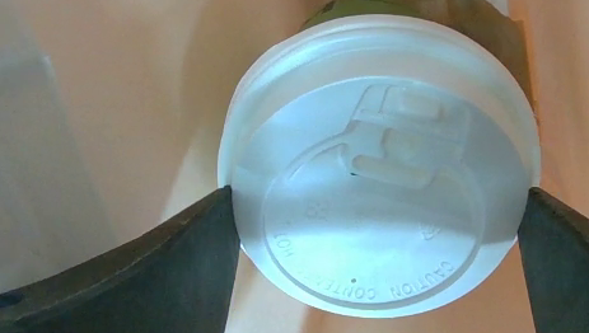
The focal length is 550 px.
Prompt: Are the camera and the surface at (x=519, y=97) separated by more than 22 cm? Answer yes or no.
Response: no

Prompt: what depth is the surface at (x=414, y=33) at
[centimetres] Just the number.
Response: 11.6

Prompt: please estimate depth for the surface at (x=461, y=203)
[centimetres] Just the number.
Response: 12.8

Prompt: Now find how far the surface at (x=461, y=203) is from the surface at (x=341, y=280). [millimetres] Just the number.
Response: 40

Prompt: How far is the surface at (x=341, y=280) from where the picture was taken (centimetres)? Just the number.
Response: 14.9

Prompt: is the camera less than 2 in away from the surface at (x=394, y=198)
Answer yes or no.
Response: no

